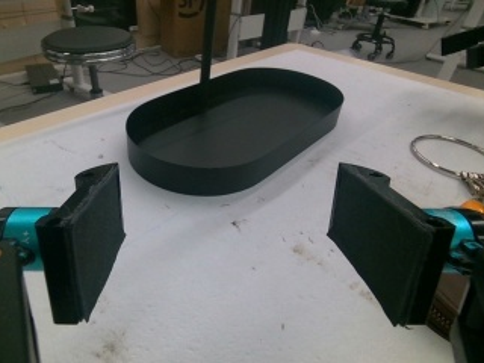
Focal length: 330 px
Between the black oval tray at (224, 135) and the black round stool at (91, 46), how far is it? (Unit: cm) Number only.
86.4

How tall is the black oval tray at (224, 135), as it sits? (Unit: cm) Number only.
3.0

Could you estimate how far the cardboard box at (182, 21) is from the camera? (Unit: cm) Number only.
245.5

